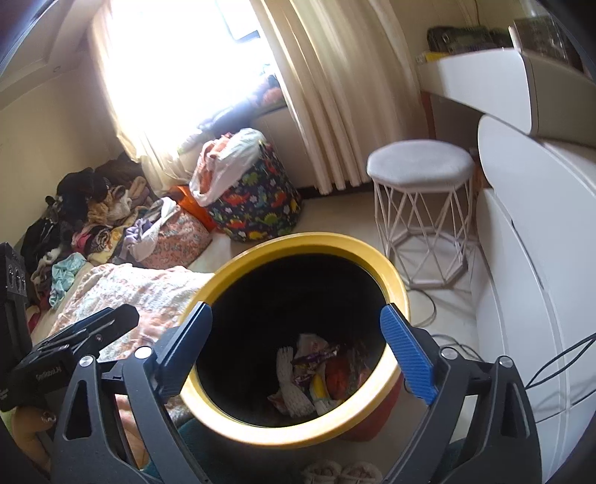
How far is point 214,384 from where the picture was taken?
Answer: 23.0 cm
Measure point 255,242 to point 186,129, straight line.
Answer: 124.8 cm
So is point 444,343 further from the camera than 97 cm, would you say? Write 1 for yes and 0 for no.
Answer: 0
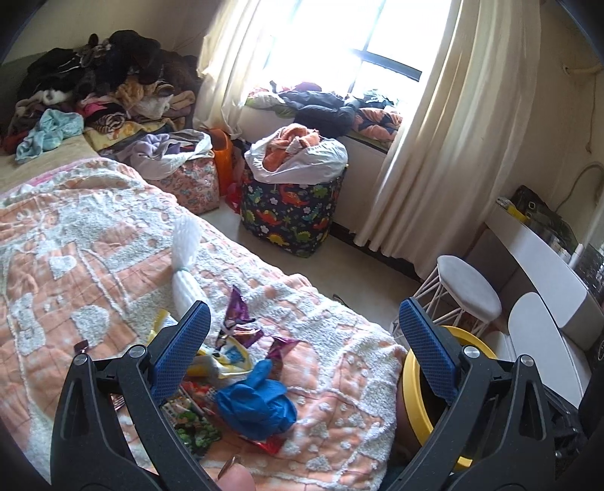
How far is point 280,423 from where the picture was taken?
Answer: 15.0 cm
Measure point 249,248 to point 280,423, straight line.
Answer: 107.7 cm
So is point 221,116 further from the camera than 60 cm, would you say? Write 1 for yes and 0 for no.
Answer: 1
